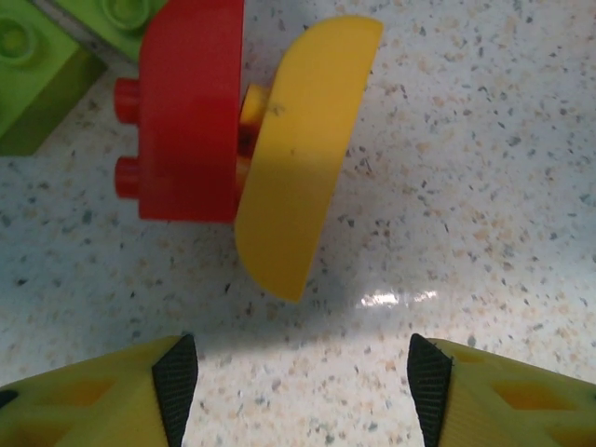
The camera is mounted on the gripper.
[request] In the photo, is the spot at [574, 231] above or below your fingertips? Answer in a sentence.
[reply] In the photo, the spot at [574, 231] is above the fingertips.
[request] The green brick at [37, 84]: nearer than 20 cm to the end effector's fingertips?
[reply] Yes.
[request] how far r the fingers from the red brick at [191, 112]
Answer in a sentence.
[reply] The red brick at [191, 112] is located 6.4 cm from the end effector's fingertips.
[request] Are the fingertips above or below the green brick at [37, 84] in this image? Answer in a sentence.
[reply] In the image, the fingertips are below the green brick at [37, 84].
